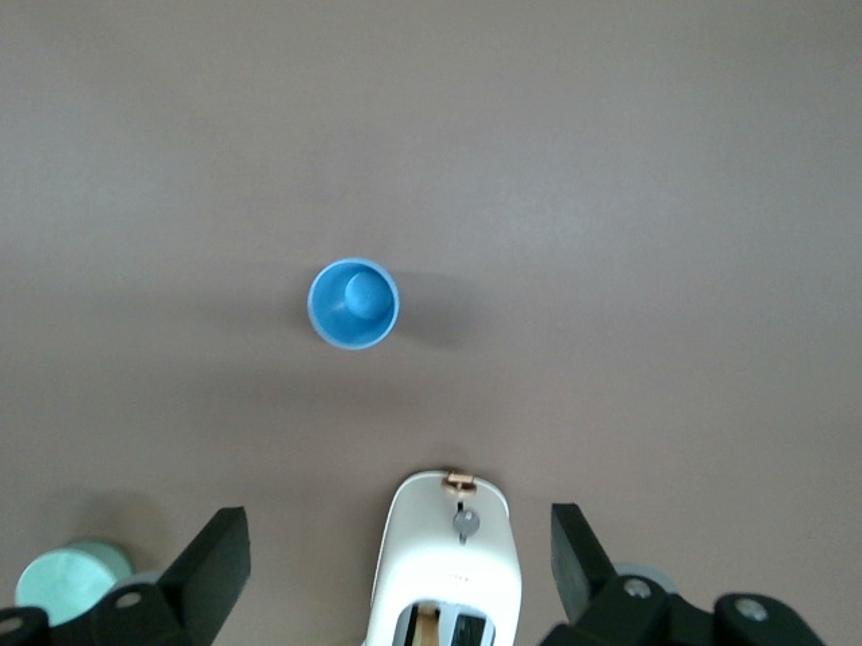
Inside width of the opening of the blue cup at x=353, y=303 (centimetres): 7.6 centimeters
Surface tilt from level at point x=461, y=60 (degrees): 0 degrees
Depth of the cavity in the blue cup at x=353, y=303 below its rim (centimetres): 8.4 centimeters
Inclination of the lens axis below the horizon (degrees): 82 degrees
